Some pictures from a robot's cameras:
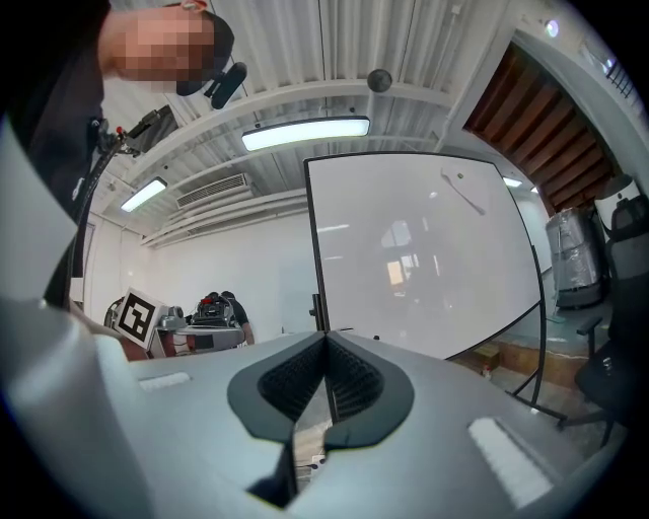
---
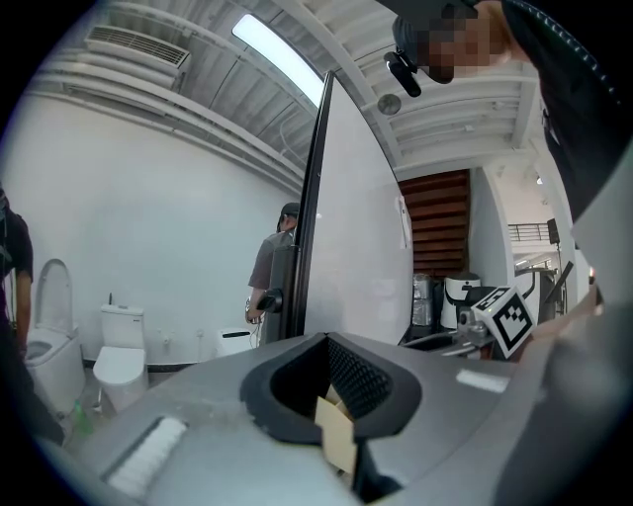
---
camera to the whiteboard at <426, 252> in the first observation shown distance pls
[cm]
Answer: 49.3 centimetres.
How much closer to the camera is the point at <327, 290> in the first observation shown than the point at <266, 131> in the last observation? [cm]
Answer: 114.6 centimetres.
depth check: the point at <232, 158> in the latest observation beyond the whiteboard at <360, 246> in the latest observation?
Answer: Yes.
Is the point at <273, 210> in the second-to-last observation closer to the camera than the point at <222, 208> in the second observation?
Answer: No.
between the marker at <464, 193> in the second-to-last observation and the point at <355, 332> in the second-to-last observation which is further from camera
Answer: The marker at <464, 193> in the second-to-last observation.
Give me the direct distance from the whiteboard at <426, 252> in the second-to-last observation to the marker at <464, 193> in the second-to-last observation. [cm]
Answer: 40.2 centimetres.
